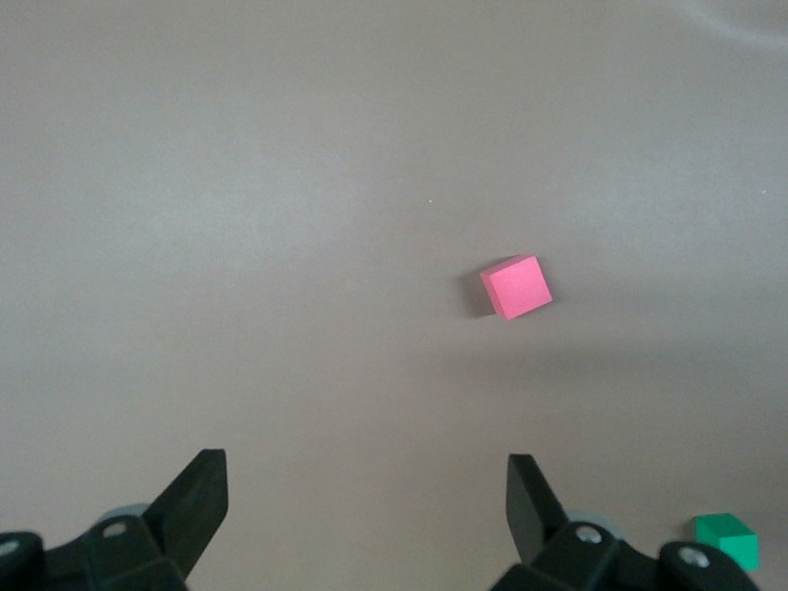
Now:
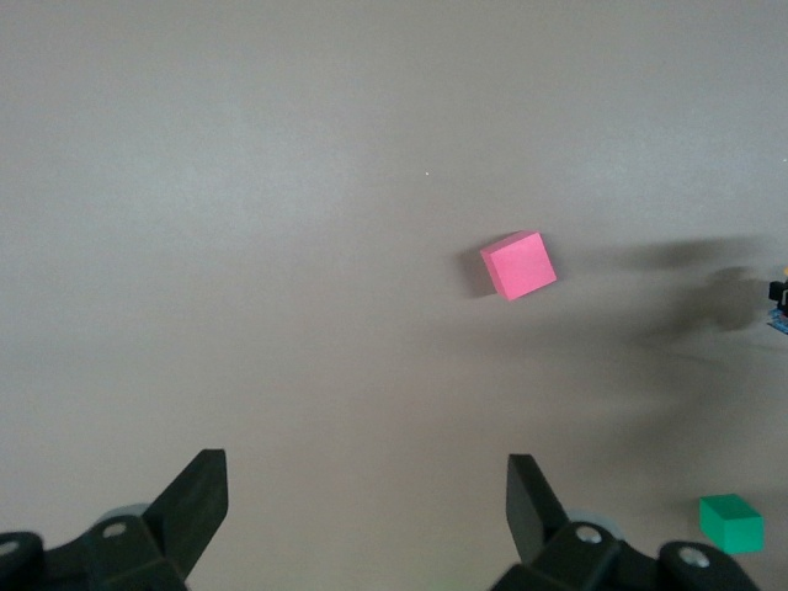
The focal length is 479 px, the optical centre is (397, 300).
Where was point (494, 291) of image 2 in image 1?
[493, 311]
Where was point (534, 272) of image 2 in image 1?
[531, 293]
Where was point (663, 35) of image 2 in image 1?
[647, 77]
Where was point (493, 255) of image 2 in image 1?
[492, 277]
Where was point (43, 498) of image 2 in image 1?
[51, 509]
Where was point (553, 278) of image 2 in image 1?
[548, 299]
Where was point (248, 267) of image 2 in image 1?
[259, 286]
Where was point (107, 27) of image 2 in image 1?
[138, 65]
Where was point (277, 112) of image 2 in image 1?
[291, 142]
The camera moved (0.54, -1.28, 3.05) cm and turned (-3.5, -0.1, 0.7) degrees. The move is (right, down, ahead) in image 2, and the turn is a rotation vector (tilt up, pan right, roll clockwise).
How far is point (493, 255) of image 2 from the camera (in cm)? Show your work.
In image 1: (492, 277)
Lens distortion: small
With the camera's turn undone = (492, 277) rotated by (3.5, 0.1, -0.7) degrees = (493, 246)
Disparity in y = 246 - 255 = -9 px, too small to triangulate
Depth by eye ≈ 53.4 cm
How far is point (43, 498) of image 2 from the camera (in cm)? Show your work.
In image 1: (51, 509)
Lens distortion: small
With the camera's turn undone = (51, 509) rotated by (3.5, 0.1, -0.7) degrees = (63, 479)
Disparity in x = 63 - 43 = 20 px
Pixels from centre = 63 - 397 = -334 px
Depth = (focal length × move right - pixels from centre × move ahead) / disparity = (479 × 0.54 - (-334) × 3.05) / 20 = (258.66 - (-1018.7)) / 20 = 1277.36 / 20 = 63.9 cm
